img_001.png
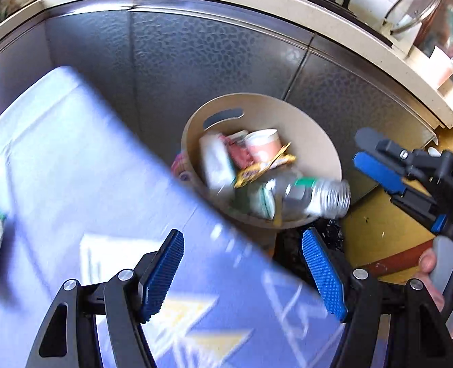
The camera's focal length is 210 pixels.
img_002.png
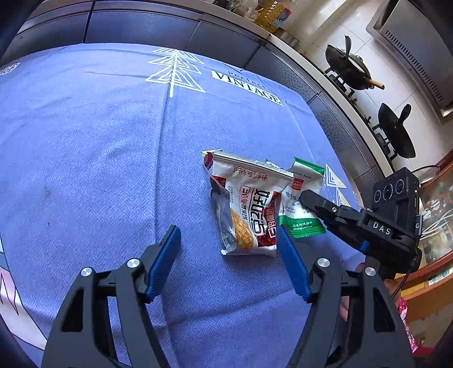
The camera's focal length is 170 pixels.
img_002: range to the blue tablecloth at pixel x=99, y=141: 11.9 cm
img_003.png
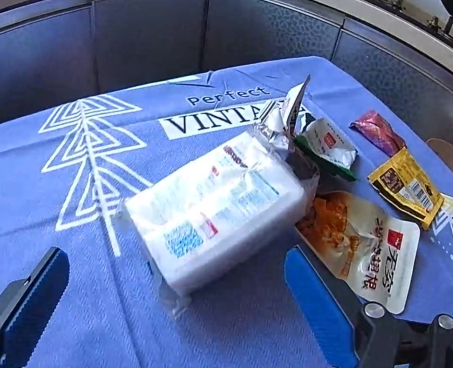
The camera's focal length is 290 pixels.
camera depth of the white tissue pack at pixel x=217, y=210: 15.6 cm
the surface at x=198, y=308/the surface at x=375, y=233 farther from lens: The surface at x=375, y=233
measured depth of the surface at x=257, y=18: 66.6 cm
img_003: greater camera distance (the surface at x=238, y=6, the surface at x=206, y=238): The surface at x=238, y=6
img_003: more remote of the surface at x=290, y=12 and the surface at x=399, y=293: The surface at x=290, y=12
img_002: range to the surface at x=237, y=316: 11.5 cm
